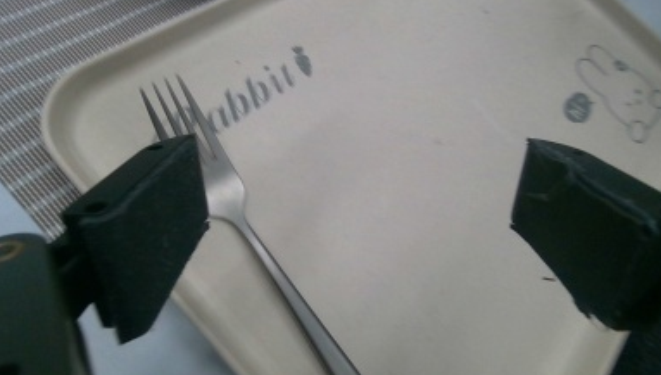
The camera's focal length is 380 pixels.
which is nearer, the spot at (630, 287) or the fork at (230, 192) spot at (630, 287)
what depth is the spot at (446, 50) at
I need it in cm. 24.2
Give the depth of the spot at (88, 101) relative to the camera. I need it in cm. 17.1
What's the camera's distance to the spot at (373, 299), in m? 0.172
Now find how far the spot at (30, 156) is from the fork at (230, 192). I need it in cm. 8.4
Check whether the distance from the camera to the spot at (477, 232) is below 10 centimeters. No
